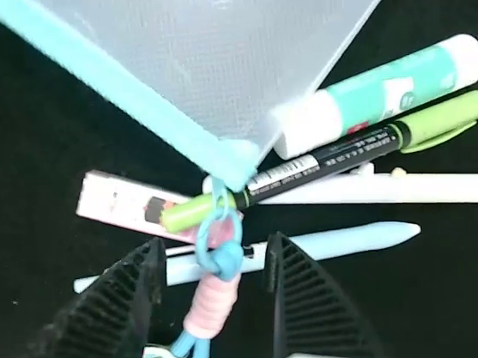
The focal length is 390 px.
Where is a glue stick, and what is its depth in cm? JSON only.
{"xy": [375, 87], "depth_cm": 14.7}
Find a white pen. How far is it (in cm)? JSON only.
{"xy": [375, 188], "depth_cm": 16.2}
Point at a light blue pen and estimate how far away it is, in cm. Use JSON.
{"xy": [341, 241], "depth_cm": 16.7}
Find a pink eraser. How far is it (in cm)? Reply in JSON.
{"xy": [122, 201], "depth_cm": 14.2}
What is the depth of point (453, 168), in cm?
17.1
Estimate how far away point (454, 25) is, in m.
0.16
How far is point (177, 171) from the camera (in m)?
0.16
